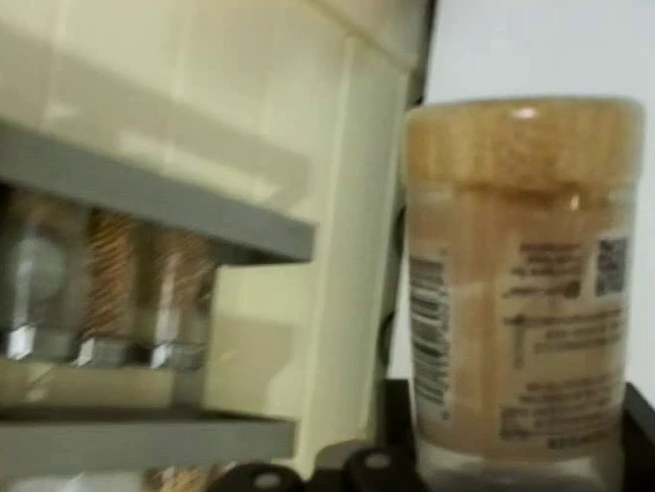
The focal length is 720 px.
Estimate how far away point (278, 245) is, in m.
0.454
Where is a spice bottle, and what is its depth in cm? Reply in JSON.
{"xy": [527, 307], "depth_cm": 12.5}
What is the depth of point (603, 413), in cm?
13.4
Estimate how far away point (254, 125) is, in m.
0.545
